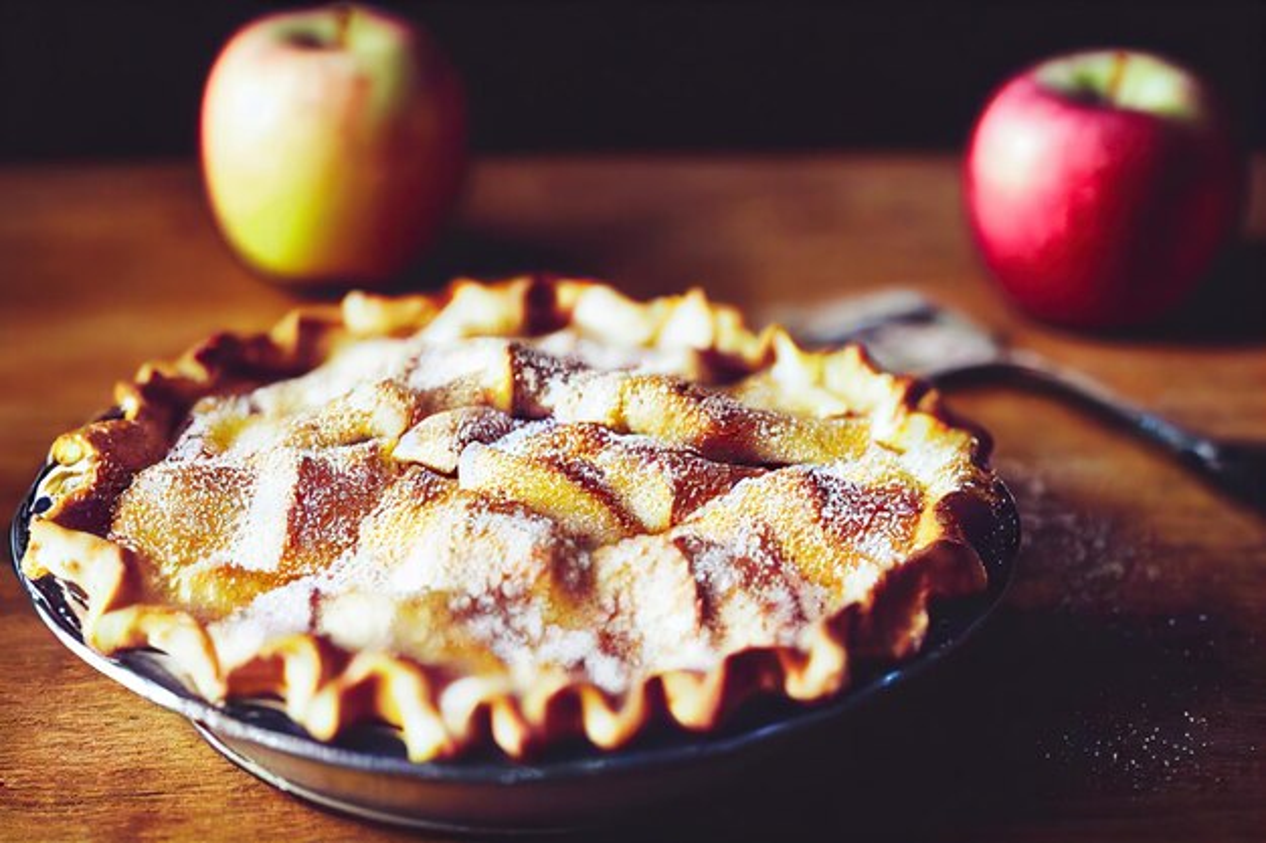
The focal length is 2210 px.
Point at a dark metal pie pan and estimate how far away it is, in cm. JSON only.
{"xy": [504, 781], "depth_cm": 45.6}
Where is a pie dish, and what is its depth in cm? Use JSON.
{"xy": [516, 512], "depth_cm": 51.2}
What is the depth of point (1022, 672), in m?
0.569
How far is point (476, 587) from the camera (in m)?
0.494
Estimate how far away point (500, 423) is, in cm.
55.7
